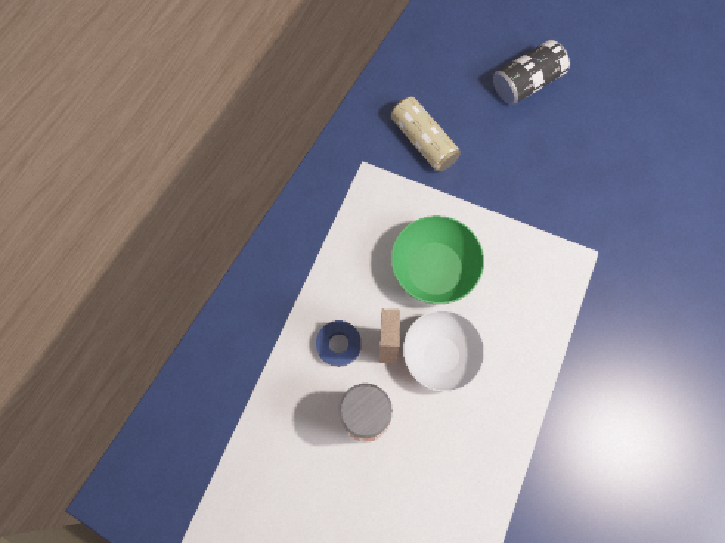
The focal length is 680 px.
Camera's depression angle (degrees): 74°
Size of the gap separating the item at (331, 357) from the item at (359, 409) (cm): 5 cm
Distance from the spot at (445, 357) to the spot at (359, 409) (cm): 19 cm
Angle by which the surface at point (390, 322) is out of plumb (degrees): 90°
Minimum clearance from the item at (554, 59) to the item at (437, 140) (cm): 13 cm
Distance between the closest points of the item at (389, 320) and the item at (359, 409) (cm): 5 cm
